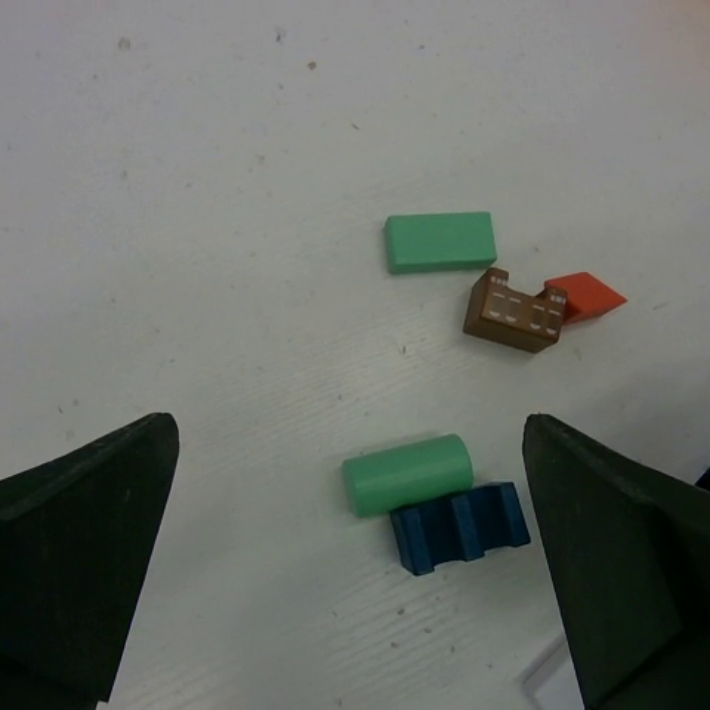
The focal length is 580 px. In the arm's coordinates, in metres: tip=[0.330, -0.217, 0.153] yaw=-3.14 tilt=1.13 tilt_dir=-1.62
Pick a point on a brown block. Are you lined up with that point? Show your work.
Brown block: pixel (506, 317)
Where the gripper would land if lowered straight down: (324, 492)
Offset right in the image ≈ 0.091 m
Offset up in the image ≈ 0.087 m
Image right, in the arm's axes = (cos(yaw), sin(yaw)) = (cos(-3.14), sin(-3.14)) = (-1.000, -0.002)
Image up, in the arm's axes = (-sin(yaw), cos(yaw)) = (0.002, -1.000)
Move = offset right × image right + offset up × image up = 0.091 × (-1.000, -0.002) + 0.087 × (0.002, -1.000) = (-0.091, -0.087) m
Goal = tip + move = (0.330, -0.217) + (-0.091, -0.087) = (0.239, -0.304) m
Length of the move = √((-0.091)² + (-0.087)²) = 0.126 m
Lined up (within 0.02 m)? 0.126 ≥ 0.02, so no
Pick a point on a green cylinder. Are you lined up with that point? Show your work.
Green cylinder: pixel (428, 469)
Where the gripper would land if lowered straight down: (324, 492)
Offset right in the image ≈ 0.049 m
Offset up in the image ≈ 0.010 m
Image right, in the arm's axes = (cos(yaw), sin(yaw)) = (cos(-3.14), sin(-3.14)) = (-1.000, -0.002)
Image up, in the arm's axes = (-sin(yaw), cos(yaw)) = (0.002, -1.000)
Move = offset right × image right + offset up × image up = 0.049 × (-1.000, -0.002) + 0.010 × (0.002, -1.000) = (-0.049, -0.010) m
Goal = tip + move = (0.330, -0.217) + (-0.049, -0.010) = (0.281, -0.227) m
Length of the move = √((-0.049)² + (-0.010)²) = 0.050 m
Lined up (within 0.02 m)? 0.050 ≥ 0.02, so no
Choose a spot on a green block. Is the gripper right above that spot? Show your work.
Green block: pixel (423, 243)
Where the gripper would land if lowered straight down: (324, 492)
Offset right in the image ≈ 0.051 m
Offset up in the image ≈ 0.132 m
Image right, in the arm's axes = (cos(yaw), sin(yaw)) = (cos(-3.14), sin(-3.14)) = (-1.000, -0.002)
Image up, in the arm's axes = (-sin(yaw), cos(yaw)) = (0.002, -1.000)
Move = offset right × image right + offset up × image up = 0.051 × (-1.000, -0.002) + 0.132 × (0.002, -1.000) = (-0.051, -0.132) m
Goal = tip + move = (0.330, -0.217) + (-0.051, -0.132) = (0.279, -0.349) m
Length of the move = √((-0.051)² + (-0.132)²) = 0.142 m
Lined up (within 0.02 m)? 0.142 ≥ 0.02, so no
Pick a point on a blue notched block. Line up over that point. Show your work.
Blue notched block: pixel (457, 525)
Where the gripper would land if lowered straight down: (324, 492)
Offset right in the image ≈ 0.063 m
Offset up in the image ≈ -0.016 m
Image right, in the arm's axes = (cos(yaw), sin(yaw)) = (cos(-3.14), sin(-3.14)) = (-1.000, -0.002)
Image up, in the arm's axes = (-sin(yaw), cos(yaw)) = (0.002, -1.000)
Move = offset right × image right + offset up × image up = 0.063 × (-1.000, -0.002) + (-0.016) × (0.002, -1.000) = (-0.063, 0.016) m
Goal = tip + move = (0.330, -0.217) + (-0.063, 0.016) = (0.267, -0.201) m
Length of the move = √((-0.063)² + 0.016²) = 0.065 m
Lined up before moving (within 0.02 m)? 0.065 ≥ 0.02, so no
